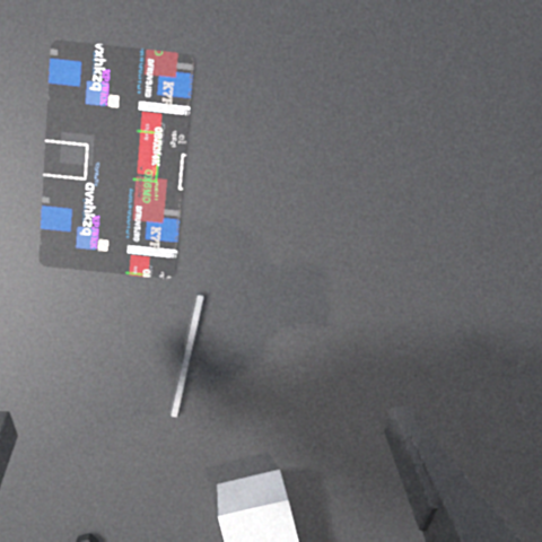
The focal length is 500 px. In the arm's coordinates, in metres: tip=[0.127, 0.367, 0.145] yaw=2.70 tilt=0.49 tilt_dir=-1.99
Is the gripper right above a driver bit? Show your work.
Driver bit: at (188, 355)
Where the gripper would land: (204, 353)
Gap right in the image ≈ -0.007 m
Gap up in the image ≈ 0.000 m
Image right, in the arm's axes = (cos(yaw), sin(yaw)) = (cos(2.70), sin(2.70)) = (-0.904, 0.427)
Image up, in the arm's axes = (-sin(yaw), cos(yaw)) = (-0.427, -0.904)
Move = gap right × image right + gap up × image up = -0.007 × (-0.904, 0.427) + 0.000 × (-0.427, -0.904) = (0.006, -0.003) m
Target = tip + move = (0.127, 0.367) + (0.006, -0.003) = (0.133, 0.364) m
Distance to move = √(0.006² + (-0.003)²) = 0.007 m
Lined up (within 0.02 m)? 0.007 < 0.02, so yes
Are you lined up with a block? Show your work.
Block: at (255, 509)
Where the gripper would land: (204, 353)
Gap right in the image ≈ 0.019 m
Gap up in the image ≈ -0.055 m
Image right, in the arm's axes = (cos(yaw), sin(yaw)) = (cos(2.70), sin(2.70)) = (-0.904, 0.427)
Image up, in the arm's axes = (-sin(yaw), cos(yaw)) = (-0.427, -0.904)
Move = gap right × image right + gap up × image up = 0.019 × (-0.904, 0.427) + (-0.055) × (-0.427, -0.904) = (0.006, 0.058) m
Target = tip + move = (0.127, 0.367) + (0.006, 0.058) = (0.133, 0.425) m
Distance to move = √(0.006² + 0.058²) = 0.058 m
Lined up (within 0.02 m)? 0.058 ≥ 0.02, so no
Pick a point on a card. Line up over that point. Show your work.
Card: at (114, 158)
Where the gripper would land: (204, 353)
Gap right in the image ≈ -0.035 m
Gap up in the image ≈ 0.078 m
Image right, in the arm's axes = (cos(yaw), sin(yaw)) = (cos(2.70), sin(2.70)) = (-0.904, 0.427)
Image up, in the arm's axes = (-sin(yaw), cos(yaw)) = (-0.427, -0.904)
Move = gap right × image right + gap up × image up = -0.035 × (-0.904, 0.427) + 0.078 × (-0.427, -0.904) = (-0.002, -0.085) m
Target = tip + move = (0.127, 0.367) + (-0.002, -0.085) = (0.125, 0.282) m
Distance to move = √((-0.002)² + (-0.085)²) = 0.085 m
Lined up already (within 0.02 m)? 0.085 ≥ 0.02, so no
